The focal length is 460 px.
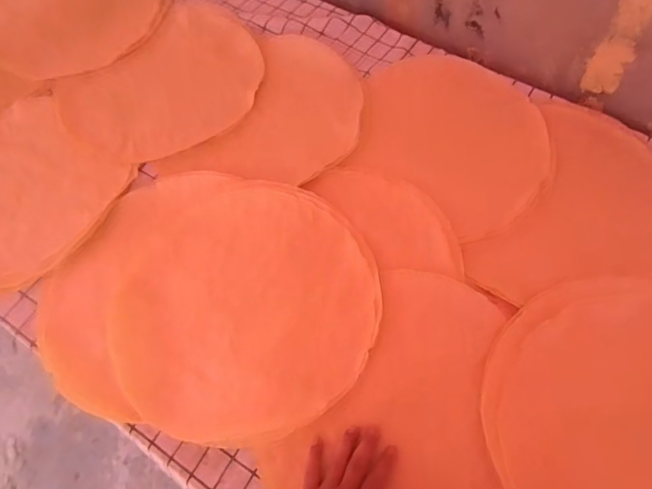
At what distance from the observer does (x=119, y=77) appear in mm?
912

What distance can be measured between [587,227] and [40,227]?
2.704ft

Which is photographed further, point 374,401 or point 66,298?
point 66,298

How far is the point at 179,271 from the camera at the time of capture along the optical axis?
0.686m

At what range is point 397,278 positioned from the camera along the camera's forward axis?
2.052 ft

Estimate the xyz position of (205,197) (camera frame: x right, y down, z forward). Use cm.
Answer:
(-18.0, -7.0, 73.7)

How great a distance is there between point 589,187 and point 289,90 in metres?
0.524

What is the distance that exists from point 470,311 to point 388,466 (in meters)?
0.217

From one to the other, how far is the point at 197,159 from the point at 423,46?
46.3 centimetres

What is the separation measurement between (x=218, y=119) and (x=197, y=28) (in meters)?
0.246

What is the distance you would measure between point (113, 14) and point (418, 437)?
37.94 inches

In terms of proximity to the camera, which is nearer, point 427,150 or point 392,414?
point 392,414

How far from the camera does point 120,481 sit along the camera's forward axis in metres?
1.297

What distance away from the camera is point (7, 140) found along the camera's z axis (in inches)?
34.41

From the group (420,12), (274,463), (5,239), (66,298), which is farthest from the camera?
(420,12)

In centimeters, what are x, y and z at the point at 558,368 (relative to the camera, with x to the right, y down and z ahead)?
(29.4, 15.7, 54.6)

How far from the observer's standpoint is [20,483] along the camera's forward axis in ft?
4.382

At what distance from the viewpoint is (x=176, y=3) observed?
1.001 meters

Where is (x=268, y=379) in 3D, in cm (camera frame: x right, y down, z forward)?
(-7.1, 17.6, 59.6)

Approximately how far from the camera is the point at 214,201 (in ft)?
2.398

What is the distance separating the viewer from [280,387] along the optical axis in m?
0.588

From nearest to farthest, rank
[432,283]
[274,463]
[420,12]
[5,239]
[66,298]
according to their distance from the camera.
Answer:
[274,463] → [432,283] → [66,298] → [5,239] → [420,12]

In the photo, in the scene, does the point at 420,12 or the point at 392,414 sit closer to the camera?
the point at 392,414
